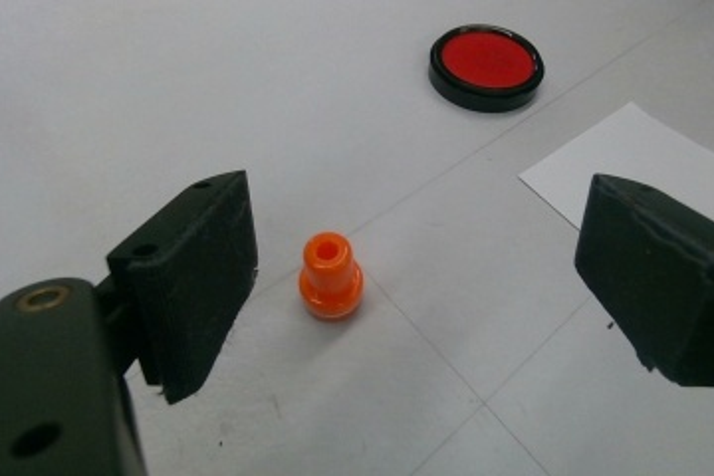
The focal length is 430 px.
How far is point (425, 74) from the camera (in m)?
0.27
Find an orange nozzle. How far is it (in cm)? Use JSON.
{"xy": [332, 272], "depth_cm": 15.3}
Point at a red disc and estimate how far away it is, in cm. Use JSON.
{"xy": [486, 58], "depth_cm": 25.8}
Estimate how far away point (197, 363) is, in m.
0.08
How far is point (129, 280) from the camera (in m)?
0.07
